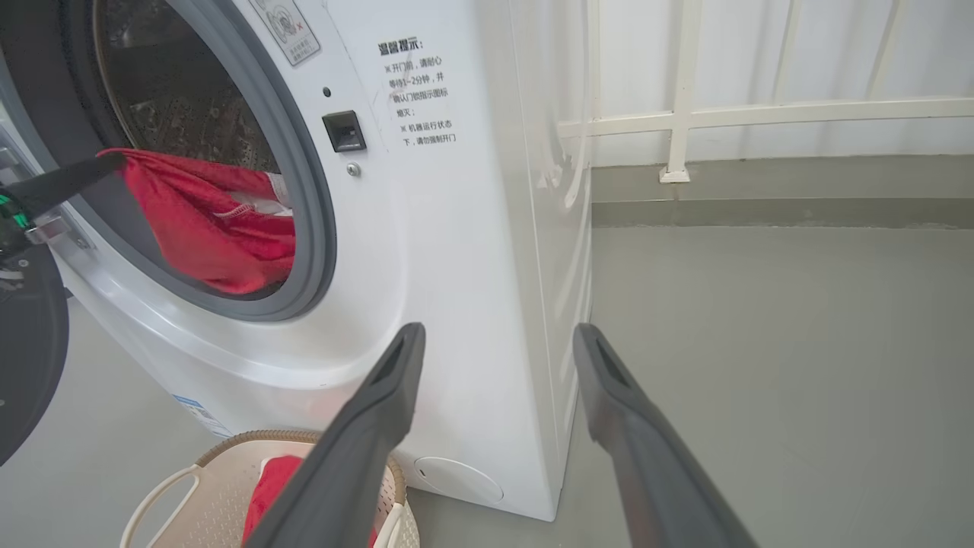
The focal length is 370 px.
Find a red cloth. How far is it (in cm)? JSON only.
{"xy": [231, 250], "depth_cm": 33.9}
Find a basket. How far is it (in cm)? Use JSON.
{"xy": [204, 524], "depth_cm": 41.7}
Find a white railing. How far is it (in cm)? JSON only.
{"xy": [678, 120], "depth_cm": 81.7}
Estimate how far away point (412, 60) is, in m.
0.158
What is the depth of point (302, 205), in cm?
24.8
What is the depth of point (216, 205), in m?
0.341
